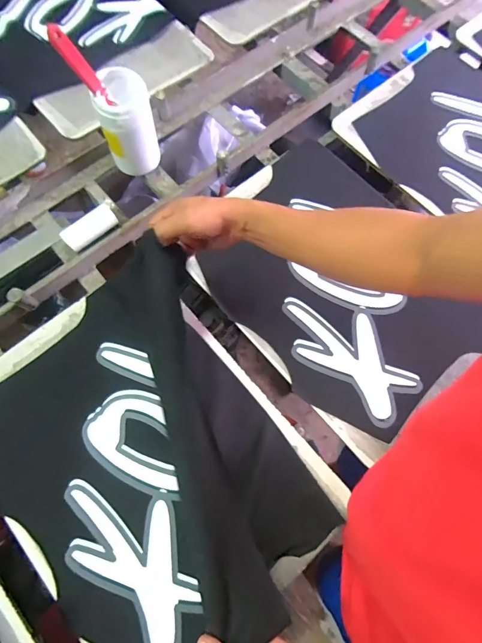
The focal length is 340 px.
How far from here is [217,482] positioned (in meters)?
0.507

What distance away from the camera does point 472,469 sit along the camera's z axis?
26.9 cm

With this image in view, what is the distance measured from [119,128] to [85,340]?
39.8 centimetres

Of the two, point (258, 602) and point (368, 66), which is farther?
point (368, 66)

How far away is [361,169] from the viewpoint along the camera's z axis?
0.728 m

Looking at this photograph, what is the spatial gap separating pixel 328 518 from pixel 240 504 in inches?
5.38

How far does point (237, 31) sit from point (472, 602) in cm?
109.9

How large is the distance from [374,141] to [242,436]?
2.227 ft

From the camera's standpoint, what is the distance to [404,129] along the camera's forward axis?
761 millimetres

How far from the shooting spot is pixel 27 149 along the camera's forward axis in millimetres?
707

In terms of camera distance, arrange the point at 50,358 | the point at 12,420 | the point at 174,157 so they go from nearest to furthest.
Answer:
the point at 12,420 → the point at 50,358 → the point at 174,157

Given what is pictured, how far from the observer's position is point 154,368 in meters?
0.536

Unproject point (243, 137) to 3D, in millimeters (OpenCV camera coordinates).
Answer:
(5, -409, 755)

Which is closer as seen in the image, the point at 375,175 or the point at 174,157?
the point at 375,175

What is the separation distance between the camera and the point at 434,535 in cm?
30.1

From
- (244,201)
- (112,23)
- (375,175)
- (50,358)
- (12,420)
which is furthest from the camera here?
(112,23)

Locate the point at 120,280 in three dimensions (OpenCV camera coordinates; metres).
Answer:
(-0.241, -0.082, 0.678)

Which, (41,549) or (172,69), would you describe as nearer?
(41,549)

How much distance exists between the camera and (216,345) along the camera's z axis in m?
0.589

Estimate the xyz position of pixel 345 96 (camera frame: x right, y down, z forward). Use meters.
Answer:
(0.251, -0.543, 0.822)

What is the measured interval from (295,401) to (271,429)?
2.40 inches

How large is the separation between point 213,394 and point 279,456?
142 millimetres

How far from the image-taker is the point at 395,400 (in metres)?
0.574
